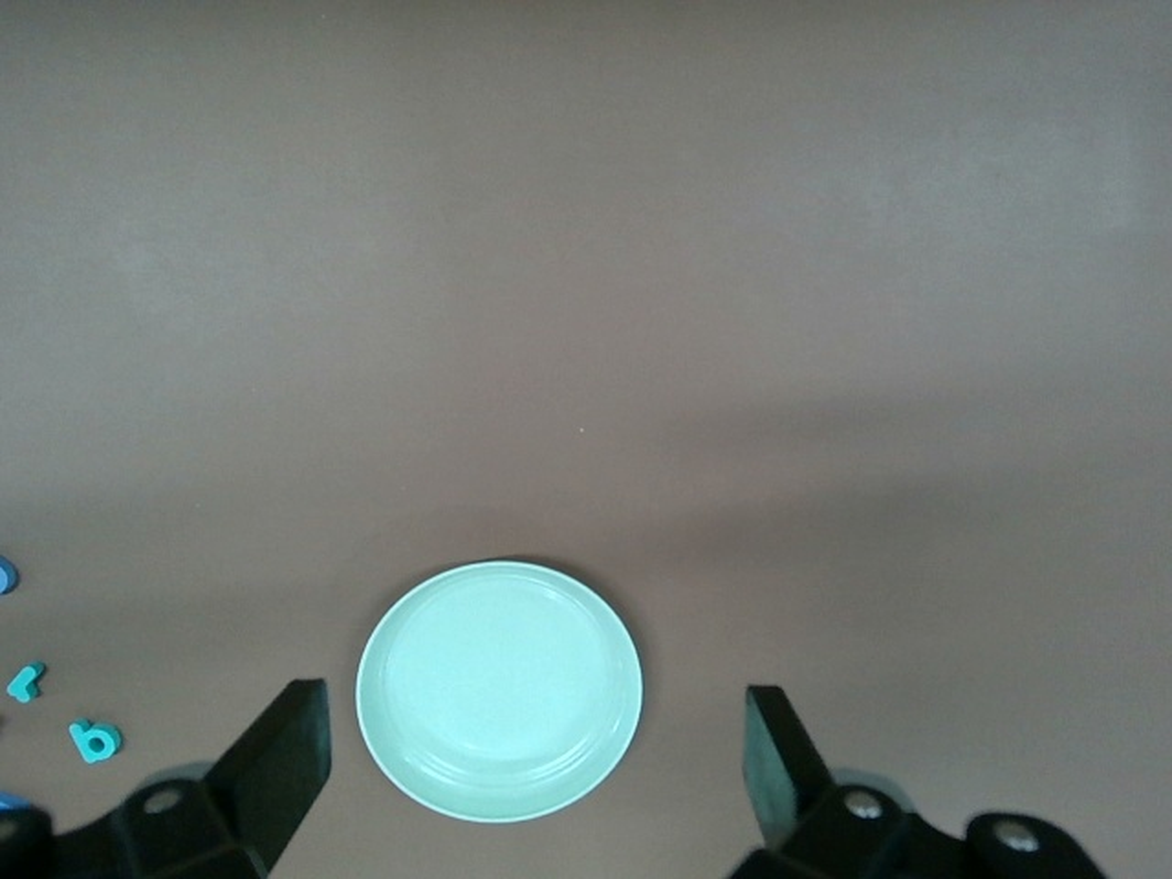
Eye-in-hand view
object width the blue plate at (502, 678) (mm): 197
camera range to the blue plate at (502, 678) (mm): 512
